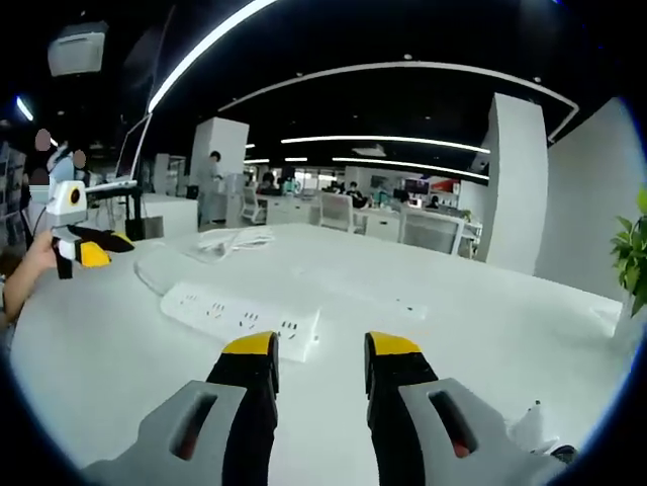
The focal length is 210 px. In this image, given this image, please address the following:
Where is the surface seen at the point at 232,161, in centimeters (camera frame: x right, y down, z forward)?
(-207.1, -185.1, 435.2)

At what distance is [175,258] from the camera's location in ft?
1.402

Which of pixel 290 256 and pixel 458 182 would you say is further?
pixel 458 182

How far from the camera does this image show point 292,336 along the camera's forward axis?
0.212 metres

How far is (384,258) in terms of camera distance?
634 mm

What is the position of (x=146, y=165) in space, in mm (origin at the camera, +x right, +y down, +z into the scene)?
(-4283, -1865, 3627)

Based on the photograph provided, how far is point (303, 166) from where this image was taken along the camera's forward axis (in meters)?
4.947

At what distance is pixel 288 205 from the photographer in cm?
301.5

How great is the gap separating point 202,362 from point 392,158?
5.181 meters

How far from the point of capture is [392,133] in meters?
4.117

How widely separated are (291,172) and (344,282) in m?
4.709

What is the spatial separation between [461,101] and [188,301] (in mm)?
3734

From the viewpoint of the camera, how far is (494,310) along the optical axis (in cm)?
32.0

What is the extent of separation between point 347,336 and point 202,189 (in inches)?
189.45

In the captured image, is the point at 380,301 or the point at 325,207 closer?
the point at 380,301

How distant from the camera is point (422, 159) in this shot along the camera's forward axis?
170.73 inches

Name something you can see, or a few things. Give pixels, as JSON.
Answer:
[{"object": "charger", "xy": [529, 424]}]

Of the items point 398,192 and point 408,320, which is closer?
point 408,320
